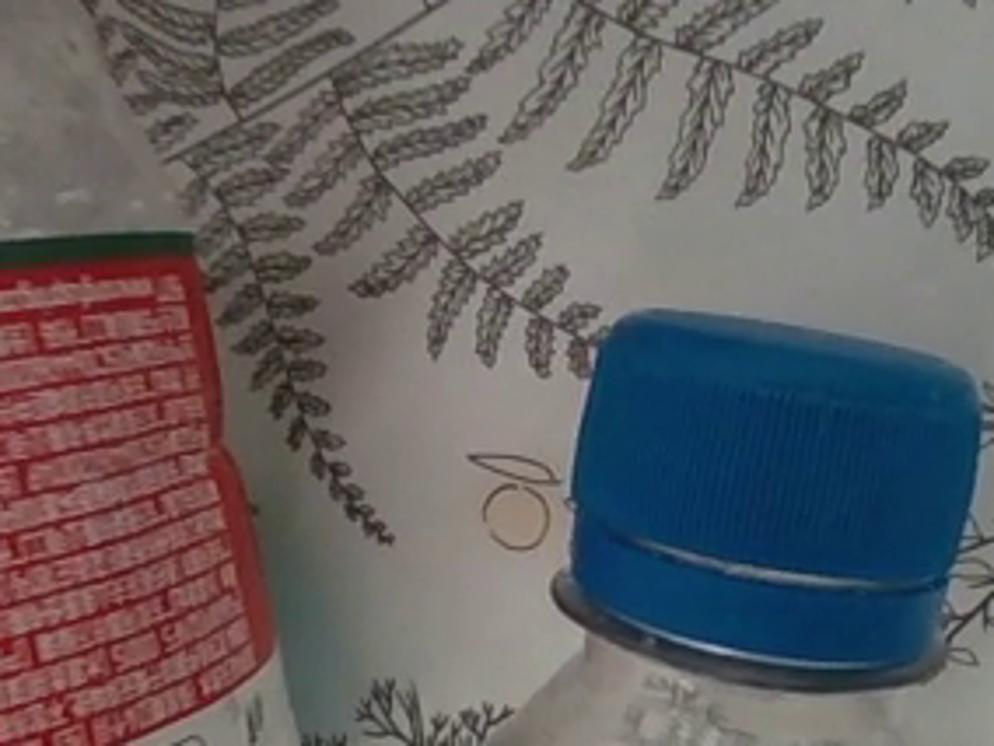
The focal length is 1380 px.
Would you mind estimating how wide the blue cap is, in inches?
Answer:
The true width of the blue cap is 1.1 in.
